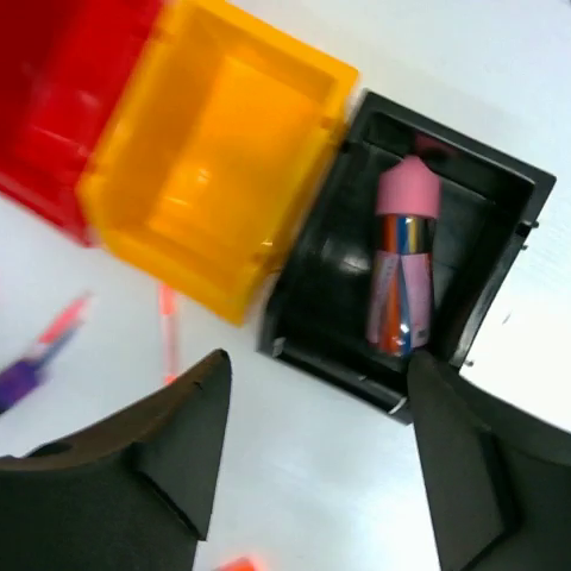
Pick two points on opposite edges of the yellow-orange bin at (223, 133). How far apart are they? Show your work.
Real size ~ 17.3 cm
Edge pixels: (156, 275), (274, 29)
Size in the image = sqrt((274 - 156)**2 + (275 - 29)**2) = 273 px
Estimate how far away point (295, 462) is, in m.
0.363
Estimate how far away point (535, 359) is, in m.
0.340
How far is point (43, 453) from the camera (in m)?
0.071
